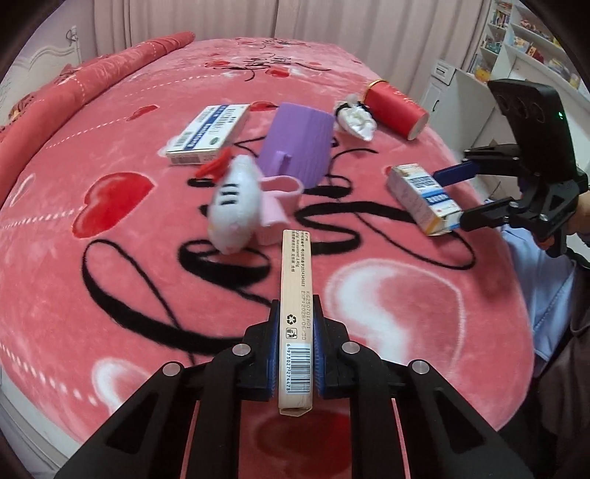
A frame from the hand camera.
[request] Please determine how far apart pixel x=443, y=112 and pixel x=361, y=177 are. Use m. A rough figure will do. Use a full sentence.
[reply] The distance from pixel x=443, y=112 to pixel x=361, y=177 is 1.85m.
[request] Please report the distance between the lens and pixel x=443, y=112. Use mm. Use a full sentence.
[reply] Measured from the camera, pixel x=443, y=112 is 1237mm away.
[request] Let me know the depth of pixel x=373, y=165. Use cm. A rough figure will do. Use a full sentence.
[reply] Pixel x=373, y=165 lies at roughly 22cm from the camera.
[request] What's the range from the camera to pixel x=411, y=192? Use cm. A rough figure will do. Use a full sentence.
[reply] Measured from the camera, pixel x=411, y=192 is 17cm away.
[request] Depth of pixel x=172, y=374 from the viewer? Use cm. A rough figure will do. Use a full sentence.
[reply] The z-distance from the camera to pixel x=172, y=374 is 6cm.
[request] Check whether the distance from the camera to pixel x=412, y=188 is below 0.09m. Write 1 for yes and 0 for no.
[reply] 0
